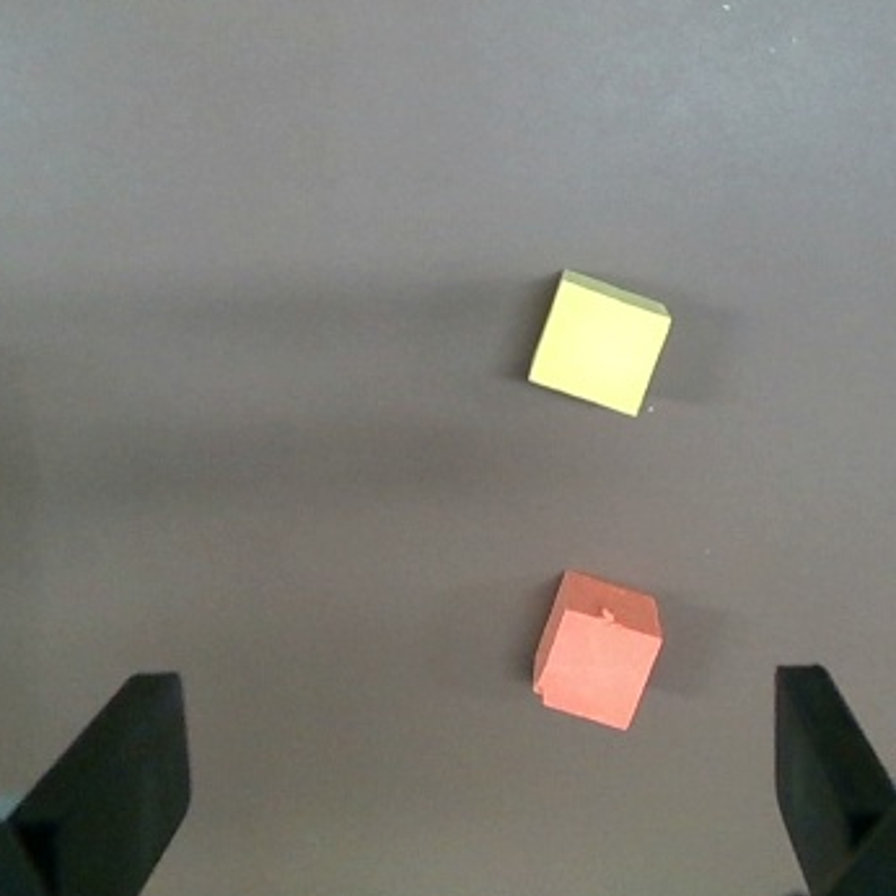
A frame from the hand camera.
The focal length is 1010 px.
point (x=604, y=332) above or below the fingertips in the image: Above.
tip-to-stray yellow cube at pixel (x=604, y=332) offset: Right by 4.4 centimetres, up by 0.7 centimetres, forward by 38.2 centimetres.
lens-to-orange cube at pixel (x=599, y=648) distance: 57.2 centimetres.
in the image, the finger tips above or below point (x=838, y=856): Above.
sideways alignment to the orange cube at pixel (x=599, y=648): Right by 4.3 centimetres.
